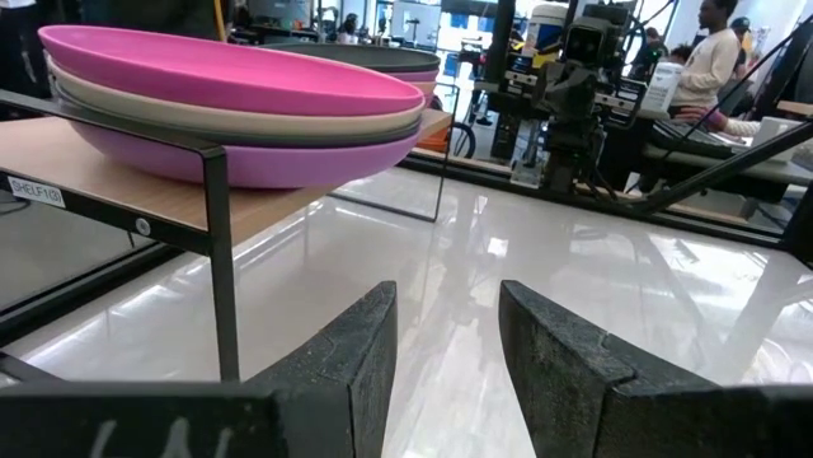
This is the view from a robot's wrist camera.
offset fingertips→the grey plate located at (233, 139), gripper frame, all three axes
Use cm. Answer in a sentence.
The three-part move needed to put the fingertips on the grey plate located at (233, 139) is 8cm to the left, 3cm up and 7cm forward.
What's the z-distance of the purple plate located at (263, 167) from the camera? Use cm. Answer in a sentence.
The picture puts the purple plate located at (263, 167) at a depth of 18cm.
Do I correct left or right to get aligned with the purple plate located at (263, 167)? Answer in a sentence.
To line up with the purple plate located at (263, 167), the gripper must shift left.
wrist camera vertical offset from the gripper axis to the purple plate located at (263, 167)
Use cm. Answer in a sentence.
To line the gripper up with the purple plate located at (263, 167) in its own frame, it must move 2cm up.
